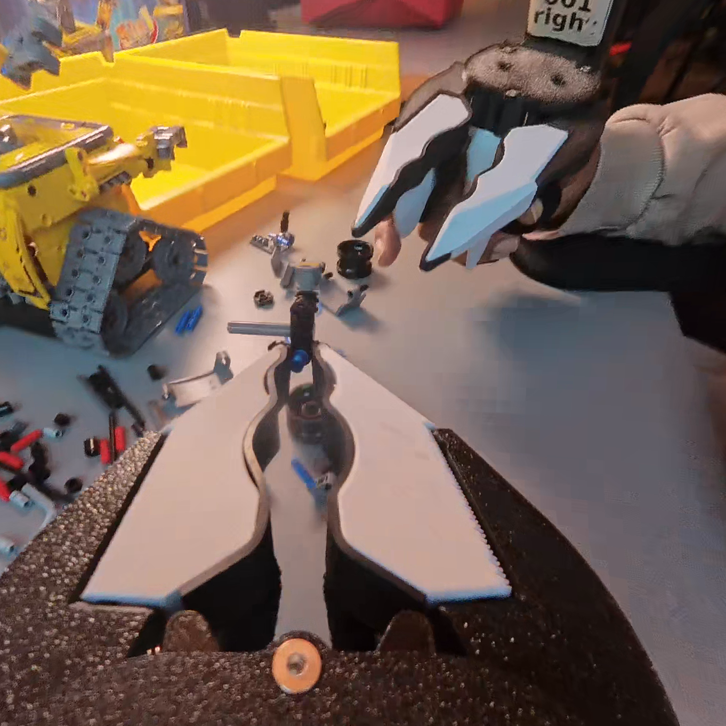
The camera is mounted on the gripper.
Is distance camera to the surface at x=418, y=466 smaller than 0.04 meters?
no
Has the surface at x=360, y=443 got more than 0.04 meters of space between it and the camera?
yes
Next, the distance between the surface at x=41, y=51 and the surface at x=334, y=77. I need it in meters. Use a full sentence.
The distance of the surface at x=41, y=51 from the surface at x=334, y=77 is about 0.459 meters.
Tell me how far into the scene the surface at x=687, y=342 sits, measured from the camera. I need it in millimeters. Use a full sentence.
The range from the camera to the surface at x=687, y=342 is 361 millimeters.
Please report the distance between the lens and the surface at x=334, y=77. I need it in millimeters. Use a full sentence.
The z-distance from the camera to the surface at x=334, y=77 is 626 millimeters.
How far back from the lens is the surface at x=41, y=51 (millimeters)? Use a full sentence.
From where the picture was taken, the surface at x=41, y=51 is about 243 millimeters away.
